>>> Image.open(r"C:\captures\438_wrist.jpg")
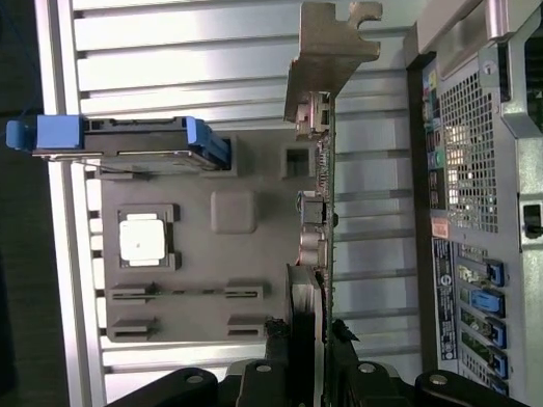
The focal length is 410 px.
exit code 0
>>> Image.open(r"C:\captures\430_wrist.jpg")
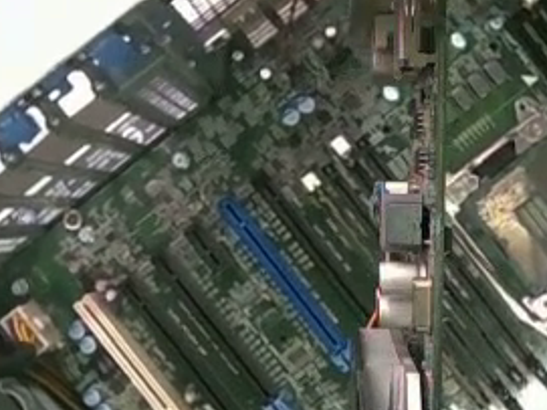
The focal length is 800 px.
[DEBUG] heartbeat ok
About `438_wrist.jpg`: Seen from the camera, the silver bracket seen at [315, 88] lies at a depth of 13.9 cm.
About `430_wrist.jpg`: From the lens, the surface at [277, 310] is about 38.9 cm away.
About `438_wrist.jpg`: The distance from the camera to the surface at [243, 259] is 40.6 cm.
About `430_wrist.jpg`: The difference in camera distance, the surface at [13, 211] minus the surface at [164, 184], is -6.0 cm.
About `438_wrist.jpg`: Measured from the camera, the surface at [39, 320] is 129.7 cm away.
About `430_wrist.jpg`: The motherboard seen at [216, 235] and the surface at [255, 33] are 9.8 cm apart.
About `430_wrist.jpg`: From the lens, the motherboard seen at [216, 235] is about 39.2 cm away.
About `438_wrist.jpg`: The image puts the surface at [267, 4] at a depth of 40.7 cm.
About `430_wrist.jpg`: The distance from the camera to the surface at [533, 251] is 37.6 cm.
